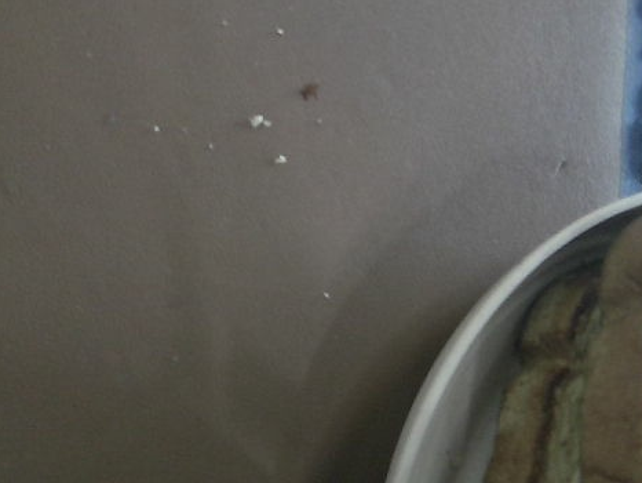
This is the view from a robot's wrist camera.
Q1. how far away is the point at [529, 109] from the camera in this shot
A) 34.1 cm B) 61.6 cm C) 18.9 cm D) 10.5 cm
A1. C

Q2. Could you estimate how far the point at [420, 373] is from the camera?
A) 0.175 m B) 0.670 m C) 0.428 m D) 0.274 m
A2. A

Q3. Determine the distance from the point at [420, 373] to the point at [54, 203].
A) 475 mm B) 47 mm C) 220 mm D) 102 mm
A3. D

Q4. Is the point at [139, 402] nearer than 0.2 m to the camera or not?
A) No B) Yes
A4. B

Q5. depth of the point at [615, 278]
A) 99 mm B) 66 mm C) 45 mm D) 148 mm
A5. D

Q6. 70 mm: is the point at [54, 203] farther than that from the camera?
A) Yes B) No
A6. A

